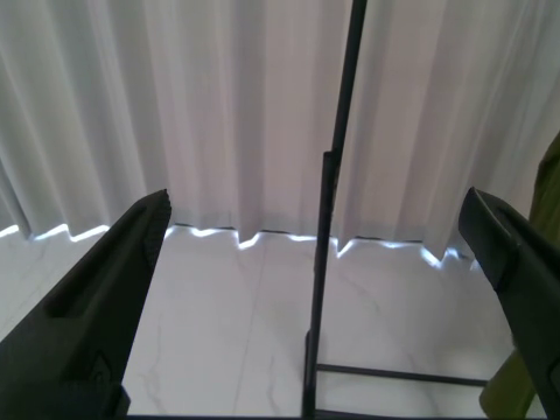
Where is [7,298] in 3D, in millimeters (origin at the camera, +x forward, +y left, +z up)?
(1370, 988, -320)

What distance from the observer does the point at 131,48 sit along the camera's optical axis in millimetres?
1252

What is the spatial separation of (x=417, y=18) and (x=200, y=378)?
129.0 cm

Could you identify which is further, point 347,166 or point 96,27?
point 347,166

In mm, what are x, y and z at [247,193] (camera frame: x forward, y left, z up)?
(1549, 130, 68)

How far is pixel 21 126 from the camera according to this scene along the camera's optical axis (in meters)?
1.42

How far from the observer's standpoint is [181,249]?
5.229 ft

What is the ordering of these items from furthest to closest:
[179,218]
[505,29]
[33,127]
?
1. [179,218]
2. [33,127]
3. [505,29]

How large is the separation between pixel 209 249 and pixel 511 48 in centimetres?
129.8

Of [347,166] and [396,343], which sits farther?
[347,166]

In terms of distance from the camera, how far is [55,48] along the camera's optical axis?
1.22 metres

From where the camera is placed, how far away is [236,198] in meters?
1.53

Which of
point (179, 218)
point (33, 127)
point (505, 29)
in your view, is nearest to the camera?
point (505, 29)

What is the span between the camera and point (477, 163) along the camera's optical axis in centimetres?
140.2

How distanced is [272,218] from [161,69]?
0.75 m

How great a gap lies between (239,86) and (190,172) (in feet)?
1.38

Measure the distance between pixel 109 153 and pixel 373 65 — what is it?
1.03 meters

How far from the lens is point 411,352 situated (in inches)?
47.96

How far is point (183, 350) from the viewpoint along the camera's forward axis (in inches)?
47.49

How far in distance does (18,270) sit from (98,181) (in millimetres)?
467

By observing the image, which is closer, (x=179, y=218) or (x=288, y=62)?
(x=288, y=62)

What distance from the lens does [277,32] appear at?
1247 millimetres

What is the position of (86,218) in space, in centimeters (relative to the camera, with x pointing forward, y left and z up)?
(166.0, 84.3, -3.9)
